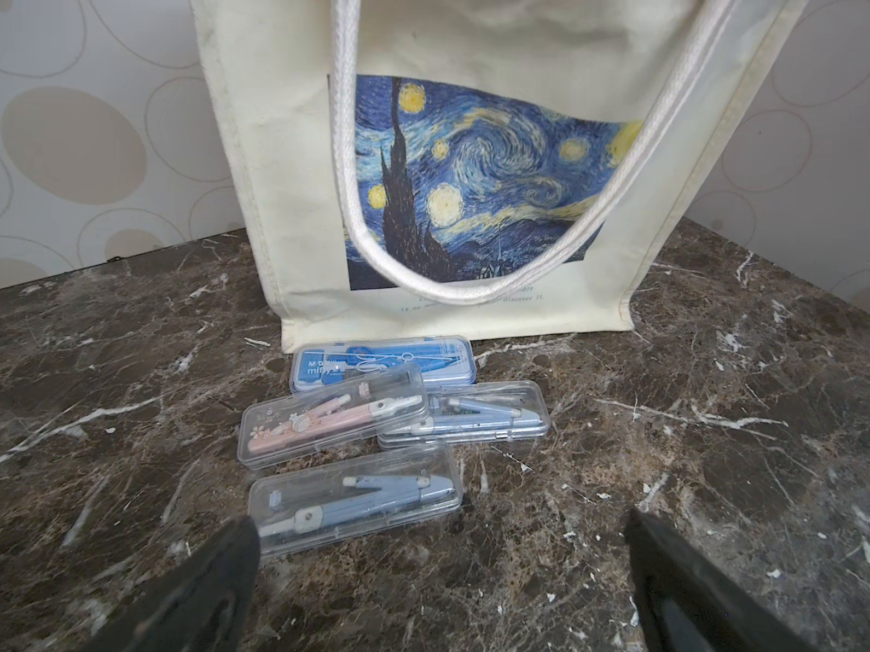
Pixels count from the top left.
* **the labelled case at pixel [323, 504] side relative to gripper (left/right):** left
* **the canvas bag at pixel [517, 144] lateral offset:** right by 5.2 cm
* **viewer distance to the canvas bag at pixel [517, 144]:** 25.2 cm
